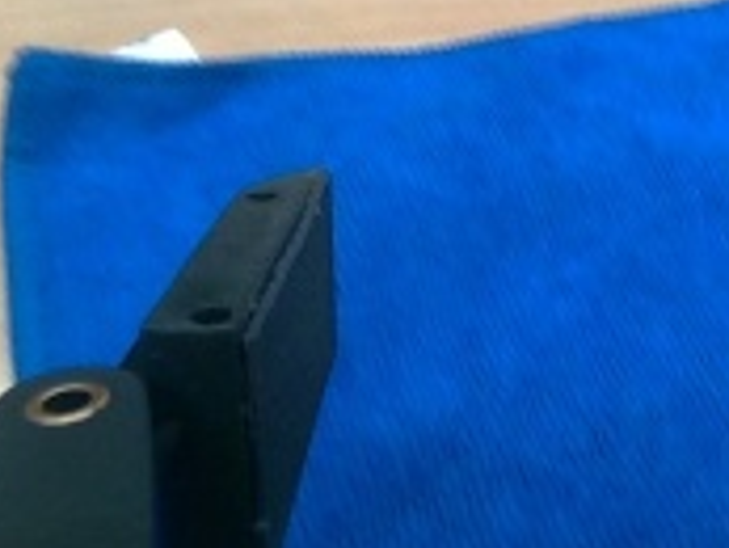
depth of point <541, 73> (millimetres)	226
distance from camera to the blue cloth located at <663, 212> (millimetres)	197
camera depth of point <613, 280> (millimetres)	186
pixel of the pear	can't see any pear
